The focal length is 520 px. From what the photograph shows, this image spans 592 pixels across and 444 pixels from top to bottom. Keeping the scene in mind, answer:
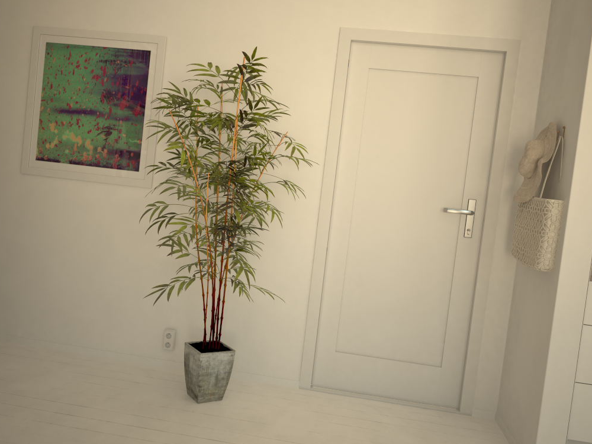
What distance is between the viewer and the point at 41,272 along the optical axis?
10.4ft

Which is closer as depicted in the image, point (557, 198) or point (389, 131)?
point (557, 198)

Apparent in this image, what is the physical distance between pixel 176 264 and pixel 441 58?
1885 mm

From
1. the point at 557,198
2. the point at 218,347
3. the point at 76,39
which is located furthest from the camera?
the point at 76,39

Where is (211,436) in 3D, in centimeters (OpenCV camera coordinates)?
(-37, 94, 230)

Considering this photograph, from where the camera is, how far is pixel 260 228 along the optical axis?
8.75 ft

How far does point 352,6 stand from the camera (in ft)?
9.44

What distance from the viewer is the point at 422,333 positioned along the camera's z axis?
2.93 meters

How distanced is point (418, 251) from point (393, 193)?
35 centimetres

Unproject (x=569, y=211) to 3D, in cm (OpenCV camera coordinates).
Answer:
(114, -4, 220)

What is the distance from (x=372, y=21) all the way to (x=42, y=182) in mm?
2138

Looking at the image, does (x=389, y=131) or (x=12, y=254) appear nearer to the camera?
(x=389, y=131)

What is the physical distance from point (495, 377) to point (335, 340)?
0.88 m

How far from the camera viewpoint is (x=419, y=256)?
292 cm

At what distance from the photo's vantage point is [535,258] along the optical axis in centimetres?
231

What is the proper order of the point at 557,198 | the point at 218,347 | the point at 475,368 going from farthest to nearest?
1. the point at 475,368
2. the point at 218,347
3. the point at 557,198

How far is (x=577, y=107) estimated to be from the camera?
222 cm

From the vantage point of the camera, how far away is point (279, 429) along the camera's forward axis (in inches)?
95.9

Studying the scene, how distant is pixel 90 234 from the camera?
10.2 ft

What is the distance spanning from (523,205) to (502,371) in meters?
0.92

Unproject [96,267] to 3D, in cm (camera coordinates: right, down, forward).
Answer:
(-119, 27, 312)

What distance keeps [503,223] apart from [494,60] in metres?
0.88

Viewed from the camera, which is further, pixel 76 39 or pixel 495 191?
pixel 76 39
